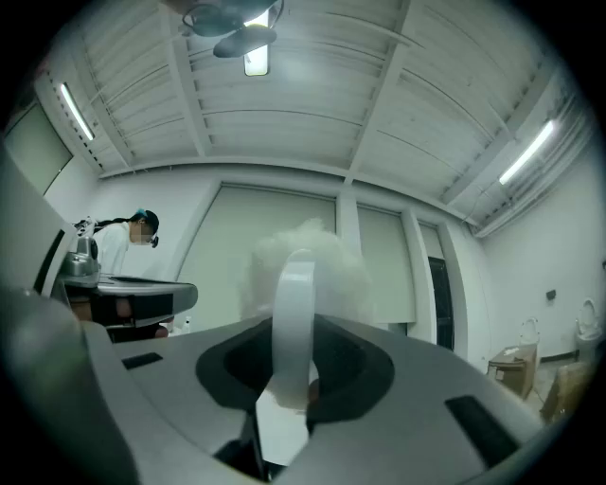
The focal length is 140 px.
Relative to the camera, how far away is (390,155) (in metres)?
1.362

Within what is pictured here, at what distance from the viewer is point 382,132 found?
1159 mm

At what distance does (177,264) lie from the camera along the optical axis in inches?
43.95

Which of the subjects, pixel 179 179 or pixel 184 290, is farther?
pixel 179 179

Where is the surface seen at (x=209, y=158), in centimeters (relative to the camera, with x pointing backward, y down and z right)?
(-143.9, -104.9, -113.4)

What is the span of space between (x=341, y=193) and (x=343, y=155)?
456 mm

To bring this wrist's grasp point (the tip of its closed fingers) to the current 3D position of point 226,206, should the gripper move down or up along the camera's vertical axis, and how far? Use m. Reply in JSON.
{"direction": "up", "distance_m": 0.491}

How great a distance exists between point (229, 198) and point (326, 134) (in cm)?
132.7

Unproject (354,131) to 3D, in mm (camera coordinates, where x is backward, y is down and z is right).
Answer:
(-1218, -1173, 556)

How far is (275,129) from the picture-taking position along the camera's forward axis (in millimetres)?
1297

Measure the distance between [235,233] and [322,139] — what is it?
138.6 centimetres

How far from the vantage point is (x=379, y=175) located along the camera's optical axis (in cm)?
160.4

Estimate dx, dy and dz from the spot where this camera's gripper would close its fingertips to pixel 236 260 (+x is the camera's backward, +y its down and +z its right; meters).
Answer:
(-1.177, 0.106, -0.612)

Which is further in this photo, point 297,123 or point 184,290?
point 297,123

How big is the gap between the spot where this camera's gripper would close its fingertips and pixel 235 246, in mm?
1394

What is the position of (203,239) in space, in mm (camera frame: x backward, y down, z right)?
(-1330, -43, -1032)

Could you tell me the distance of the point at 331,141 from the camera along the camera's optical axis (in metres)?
1.365

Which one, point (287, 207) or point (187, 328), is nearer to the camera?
point (187, 328)

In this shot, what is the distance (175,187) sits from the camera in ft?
4.619

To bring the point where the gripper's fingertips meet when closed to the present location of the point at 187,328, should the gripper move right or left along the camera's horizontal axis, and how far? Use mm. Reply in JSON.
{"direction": "left", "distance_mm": 908}

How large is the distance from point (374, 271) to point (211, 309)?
160.2 cm

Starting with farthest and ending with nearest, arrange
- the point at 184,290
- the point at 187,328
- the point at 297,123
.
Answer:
the point at 297,123 → the point at 187,328 → the point at 184,290

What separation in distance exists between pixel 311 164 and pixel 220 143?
119.3cm

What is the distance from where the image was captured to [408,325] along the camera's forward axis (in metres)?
1.270

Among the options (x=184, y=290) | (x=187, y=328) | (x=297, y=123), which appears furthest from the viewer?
(x=297, y=123)

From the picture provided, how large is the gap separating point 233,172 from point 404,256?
7.612 feet

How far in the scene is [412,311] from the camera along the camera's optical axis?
48.17 inches
